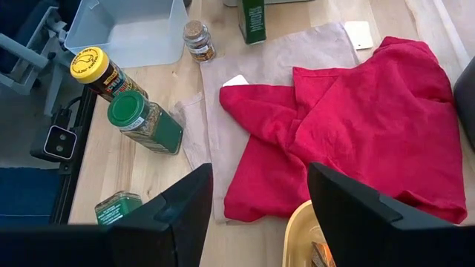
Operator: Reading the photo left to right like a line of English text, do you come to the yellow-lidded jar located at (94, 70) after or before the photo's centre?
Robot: before
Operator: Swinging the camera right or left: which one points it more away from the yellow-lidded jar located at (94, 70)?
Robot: right
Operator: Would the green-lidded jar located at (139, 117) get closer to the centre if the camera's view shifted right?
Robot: no
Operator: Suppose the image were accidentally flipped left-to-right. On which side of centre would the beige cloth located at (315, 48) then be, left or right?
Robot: left
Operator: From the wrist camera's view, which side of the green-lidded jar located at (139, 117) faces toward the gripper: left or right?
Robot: right
